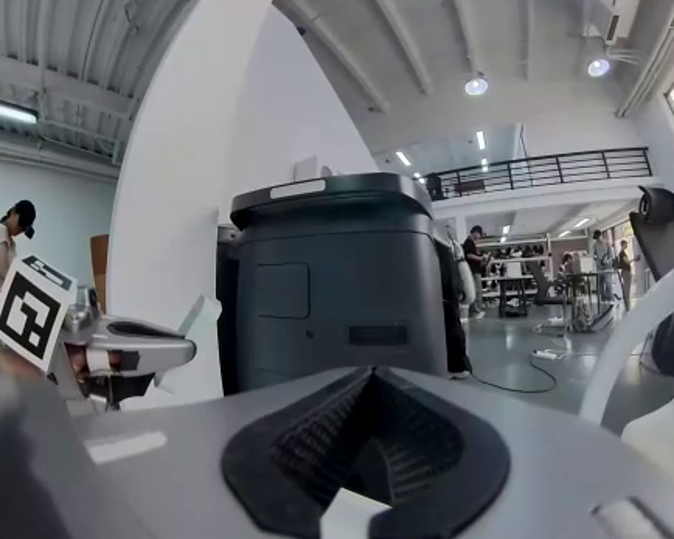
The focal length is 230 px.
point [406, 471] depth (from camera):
7.8 cm
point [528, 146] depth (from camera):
397.7 cm
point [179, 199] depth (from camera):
49.3 cm
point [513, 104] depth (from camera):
369.7 cm
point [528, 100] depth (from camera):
344.0 cm
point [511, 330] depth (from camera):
290.2 cm
